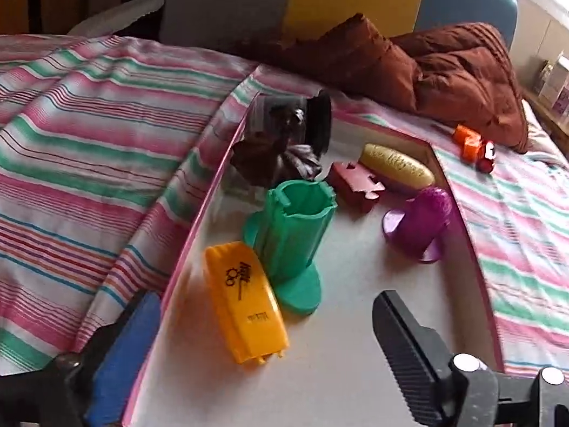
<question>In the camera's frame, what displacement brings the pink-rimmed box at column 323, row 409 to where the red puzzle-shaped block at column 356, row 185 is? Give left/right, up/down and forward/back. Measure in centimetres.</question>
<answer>right by 4.3 centimetres, up by 11.8 centimetres and forward by 11.4 centimetres</answer>
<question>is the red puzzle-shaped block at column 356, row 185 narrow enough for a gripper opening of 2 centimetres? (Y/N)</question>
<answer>N</answer>
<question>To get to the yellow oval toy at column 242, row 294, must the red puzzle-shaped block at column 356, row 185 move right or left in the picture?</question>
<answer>left</answer>
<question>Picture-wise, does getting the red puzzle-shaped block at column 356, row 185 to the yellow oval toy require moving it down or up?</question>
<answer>down</answer>
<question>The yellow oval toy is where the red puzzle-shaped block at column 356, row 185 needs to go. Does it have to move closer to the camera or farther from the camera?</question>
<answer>closer</answer>
